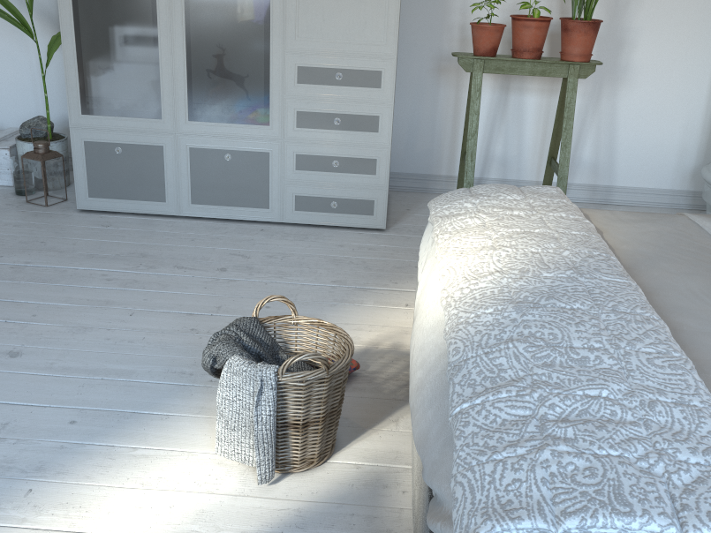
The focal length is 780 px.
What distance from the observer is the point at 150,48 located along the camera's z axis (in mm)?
5785

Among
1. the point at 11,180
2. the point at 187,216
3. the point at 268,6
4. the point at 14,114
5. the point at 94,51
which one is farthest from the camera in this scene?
the point at 94,51

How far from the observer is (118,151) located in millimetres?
3524

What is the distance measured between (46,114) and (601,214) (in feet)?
10.5

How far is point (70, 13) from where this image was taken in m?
3.32

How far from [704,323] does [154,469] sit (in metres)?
1.27

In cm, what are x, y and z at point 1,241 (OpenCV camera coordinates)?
(-146, -10, 324)

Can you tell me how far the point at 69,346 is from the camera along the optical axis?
2.44 m

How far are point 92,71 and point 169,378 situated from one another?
170 inches

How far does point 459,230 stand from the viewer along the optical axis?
1861 mm

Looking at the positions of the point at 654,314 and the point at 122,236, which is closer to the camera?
the point at 654,314

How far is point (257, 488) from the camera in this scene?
1833 mm

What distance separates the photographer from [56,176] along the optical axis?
370 cm

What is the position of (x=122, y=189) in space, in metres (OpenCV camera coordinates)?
(-1.07, -0.35, 3.59)

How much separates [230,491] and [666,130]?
3194 millimetres

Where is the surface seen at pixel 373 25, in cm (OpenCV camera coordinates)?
(7, -100, 326)

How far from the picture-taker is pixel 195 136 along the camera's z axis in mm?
3474

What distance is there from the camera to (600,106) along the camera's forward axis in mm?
4044

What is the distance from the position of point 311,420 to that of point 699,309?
0.88 metres

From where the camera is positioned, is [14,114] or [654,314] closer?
[654,314]

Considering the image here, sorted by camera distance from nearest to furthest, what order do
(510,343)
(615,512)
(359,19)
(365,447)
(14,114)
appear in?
1. (615,512)
2. (510,343)
3. (365,447)
4. (359,19)
5. (14,114)

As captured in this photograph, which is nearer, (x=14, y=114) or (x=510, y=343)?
(x=510, y=343)

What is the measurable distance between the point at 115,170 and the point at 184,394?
1687 mm
